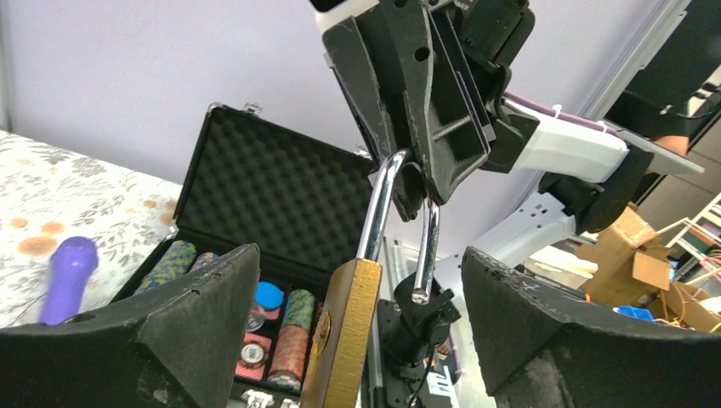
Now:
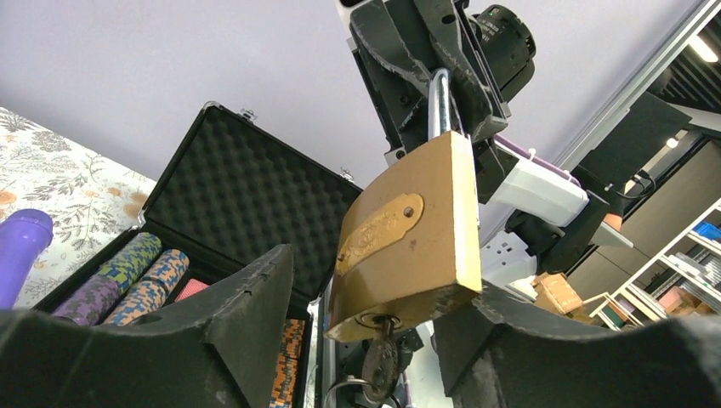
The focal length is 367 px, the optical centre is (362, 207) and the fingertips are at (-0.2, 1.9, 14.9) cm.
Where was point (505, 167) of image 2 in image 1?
[524, 133]
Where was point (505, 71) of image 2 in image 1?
[495, 36]
